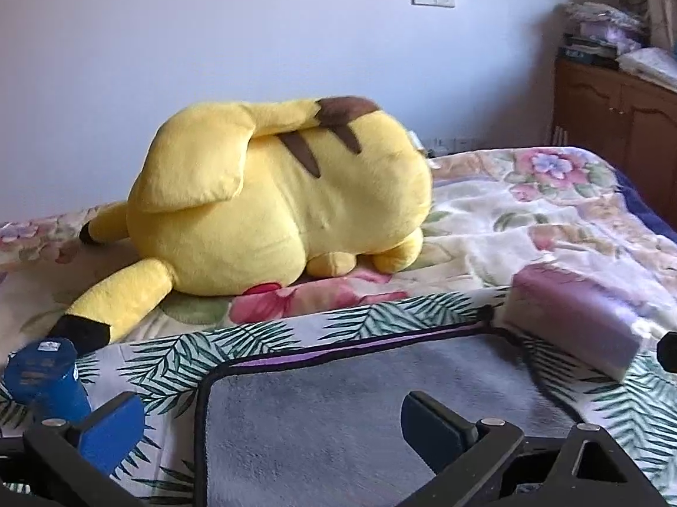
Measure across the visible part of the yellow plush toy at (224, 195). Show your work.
Real span ≈ 22.0 cm
Opposite edges: (201, 104), (249, 288)
Apparent span = √((249 - 201)² + (288 - 104)²) = 190 px
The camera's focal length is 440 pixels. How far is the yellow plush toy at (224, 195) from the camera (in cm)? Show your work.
Distance from the camera = focal length · real span / apparent span = 440 · 22.0 / 190 = 50.9 cm
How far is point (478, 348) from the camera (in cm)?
37.1
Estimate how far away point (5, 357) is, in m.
0.44
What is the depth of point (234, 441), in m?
0.31
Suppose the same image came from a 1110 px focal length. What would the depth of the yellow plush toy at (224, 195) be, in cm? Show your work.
Distance from the camera = focal length · real span / apparent span = 1110 · 22.0 / 190 = 128.5 cm
